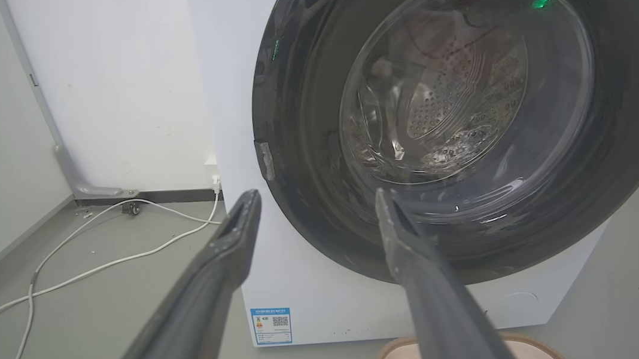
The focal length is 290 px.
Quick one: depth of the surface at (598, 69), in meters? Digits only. 0.308
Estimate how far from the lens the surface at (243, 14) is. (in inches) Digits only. 11.6
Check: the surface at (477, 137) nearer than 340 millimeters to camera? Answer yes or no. no
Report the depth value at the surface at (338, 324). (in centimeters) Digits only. 55.4
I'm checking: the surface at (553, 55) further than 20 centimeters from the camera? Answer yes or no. yes
